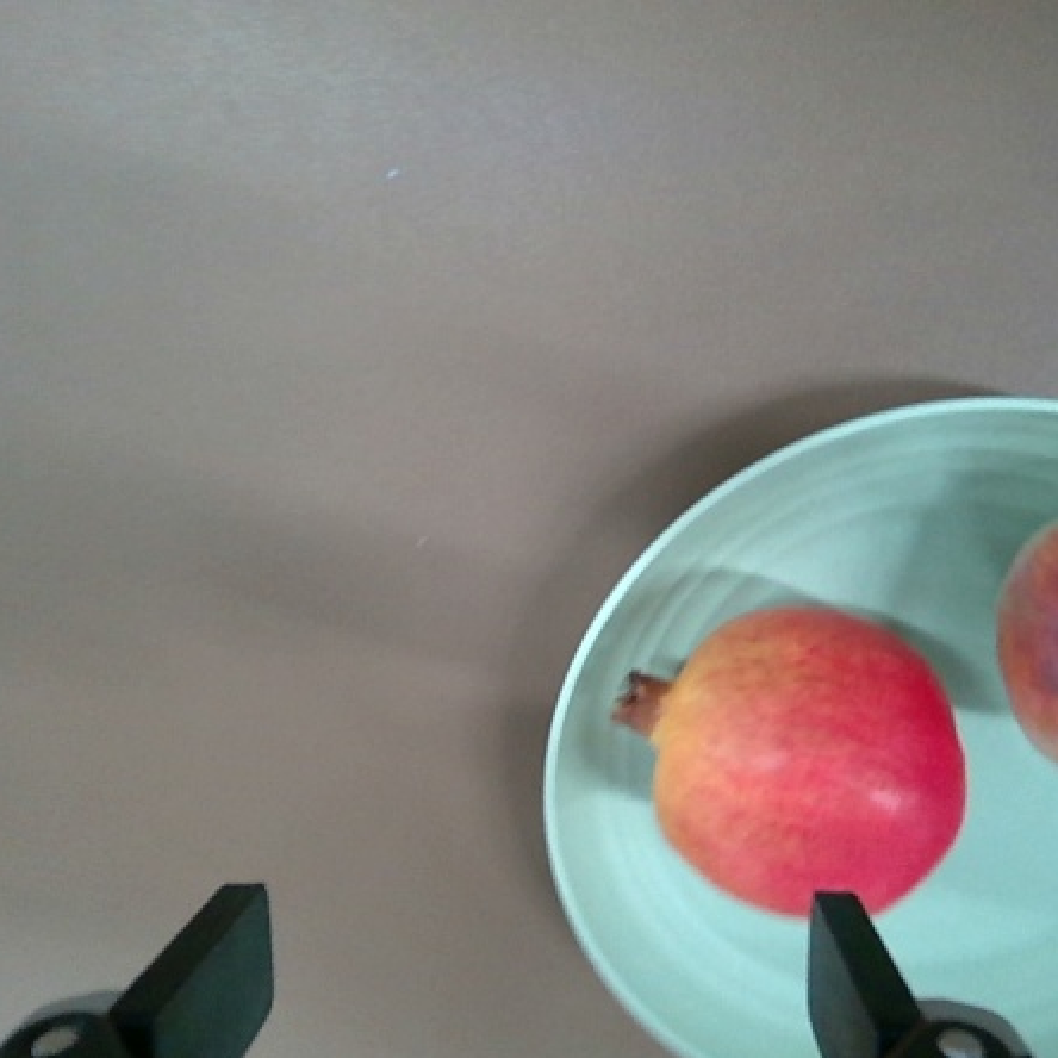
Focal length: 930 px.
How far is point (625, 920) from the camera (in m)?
0.283
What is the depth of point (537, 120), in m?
0.235
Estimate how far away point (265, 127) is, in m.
0.239
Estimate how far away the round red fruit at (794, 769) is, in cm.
22.4
